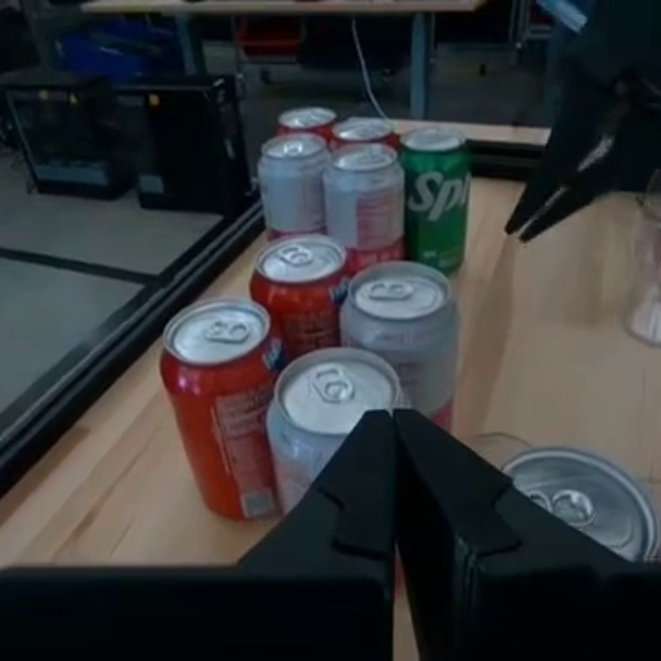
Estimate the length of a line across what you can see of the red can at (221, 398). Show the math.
Actual size ≈ 12.5 cm
Edge pixels: (221, 300), (221, 515)
Size in the image = 515 − 300 = 215 px
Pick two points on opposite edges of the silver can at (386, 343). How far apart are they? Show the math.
Actual size ≈ 6.2 cm
Edge pixels: (342, 340), (458, 348)
Size in the image = √((458 − 342)² + (348 − 340)²) = 116 px
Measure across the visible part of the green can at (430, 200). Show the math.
Actual size ≈ 5.2 cm
Edge pixels: (406, 200), (467, 200)
Size in the image = 467 − 406 = 61 px
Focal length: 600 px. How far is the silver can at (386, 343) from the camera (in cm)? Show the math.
Distance = focal length × actual size ÷ size in the image = 600 × 6.2 ÷ 116 = 32.1 cm
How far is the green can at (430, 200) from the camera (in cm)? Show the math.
Distance = focal length × actual size ÷ size in the image = 600 × 5.2 ÷ 61 = 51.1 cm
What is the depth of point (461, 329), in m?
0.48
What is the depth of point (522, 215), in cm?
26.9
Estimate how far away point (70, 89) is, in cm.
269.0
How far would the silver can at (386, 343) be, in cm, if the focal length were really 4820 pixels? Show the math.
Distance = focal length × actual size ÷ size in the image = 4820 × 6.2 ÷ 116 = 257.6 cm
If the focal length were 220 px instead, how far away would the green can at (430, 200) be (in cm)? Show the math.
Distance = focal length × actual size ÷ size in the image = 220 × 5.2 ÷ 61 = 18.8 cm
